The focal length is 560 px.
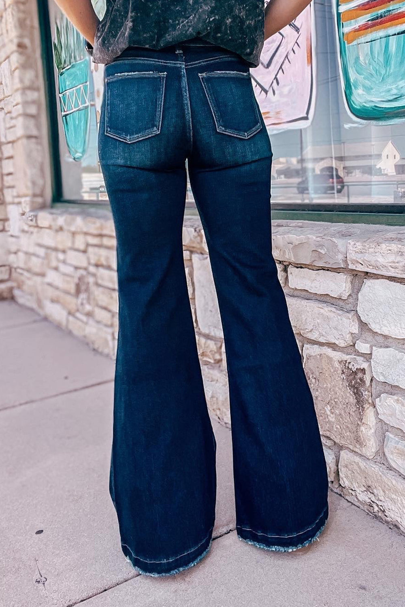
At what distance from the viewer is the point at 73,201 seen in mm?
4215

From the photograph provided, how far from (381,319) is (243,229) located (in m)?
0.55

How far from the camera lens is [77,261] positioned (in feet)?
12.4

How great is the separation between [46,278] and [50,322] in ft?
1.12

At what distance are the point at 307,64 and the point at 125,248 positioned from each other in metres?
1.24

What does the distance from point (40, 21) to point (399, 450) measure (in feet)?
13.2

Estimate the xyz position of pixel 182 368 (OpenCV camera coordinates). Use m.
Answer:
(-0.05, 0.17, 1.47)

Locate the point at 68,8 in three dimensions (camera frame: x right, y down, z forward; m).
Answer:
(-0.33, -0.73, 1.38)

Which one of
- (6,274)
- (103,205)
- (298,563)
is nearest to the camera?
(298,563)

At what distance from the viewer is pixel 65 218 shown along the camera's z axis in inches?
150

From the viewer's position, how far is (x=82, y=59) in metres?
3.65

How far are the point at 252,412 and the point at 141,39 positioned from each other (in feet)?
3.12

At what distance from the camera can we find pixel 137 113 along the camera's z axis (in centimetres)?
128

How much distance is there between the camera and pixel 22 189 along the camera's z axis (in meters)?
4.52

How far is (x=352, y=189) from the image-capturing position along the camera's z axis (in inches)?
79.4

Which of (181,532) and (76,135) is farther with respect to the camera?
(76,135)

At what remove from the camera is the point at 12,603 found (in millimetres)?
1485

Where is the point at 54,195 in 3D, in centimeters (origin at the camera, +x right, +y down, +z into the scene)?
(-118, -86, 448)

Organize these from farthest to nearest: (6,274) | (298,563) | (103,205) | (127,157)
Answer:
(6,274) → (103,205) → (298,563) → (127,157)

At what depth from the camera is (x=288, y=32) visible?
2.19m

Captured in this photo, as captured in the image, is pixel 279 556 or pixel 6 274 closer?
pixel 279 556

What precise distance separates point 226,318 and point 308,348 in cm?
55
